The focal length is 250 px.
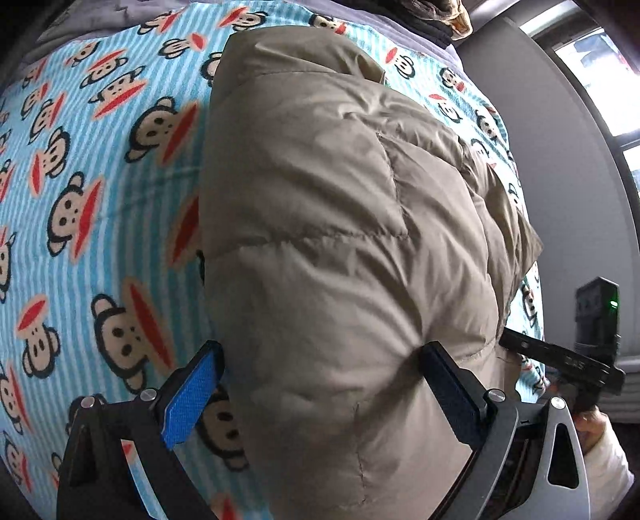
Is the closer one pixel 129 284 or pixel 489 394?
pixel 489 394

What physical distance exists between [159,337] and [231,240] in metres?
0.108

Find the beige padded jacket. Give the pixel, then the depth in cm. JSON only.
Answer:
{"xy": [340, 240], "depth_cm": 9.8}

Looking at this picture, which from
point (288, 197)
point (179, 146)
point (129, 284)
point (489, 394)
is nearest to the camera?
point (489, 394)

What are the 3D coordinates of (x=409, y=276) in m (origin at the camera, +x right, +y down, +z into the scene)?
(0.038, 0.002, 0.103)

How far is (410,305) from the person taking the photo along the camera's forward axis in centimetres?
10.6

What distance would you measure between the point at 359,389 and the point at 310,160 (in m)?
0.098

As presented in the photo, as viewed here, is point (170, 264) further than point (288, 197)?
Yes

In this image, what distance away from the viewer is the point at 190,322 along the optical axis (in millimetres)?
160

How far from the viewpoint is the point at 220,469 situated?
0.142m

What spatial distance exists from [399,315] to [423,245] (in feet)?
0.110

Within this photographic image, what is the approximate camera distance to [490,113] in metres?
0.388

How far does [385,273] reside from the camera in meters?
0.101

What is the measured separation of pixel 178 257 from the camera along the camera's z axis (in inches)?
6.54

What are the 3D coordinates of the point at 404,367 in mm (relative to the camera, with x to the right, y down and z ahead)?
(39, 44, 105)

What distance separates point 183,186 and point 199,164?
0.026m

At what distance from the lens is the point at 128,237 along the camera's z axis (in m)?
0.151

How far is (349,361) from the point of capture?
9.4cm

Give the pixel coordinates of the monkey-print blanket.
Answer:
(100, 192)
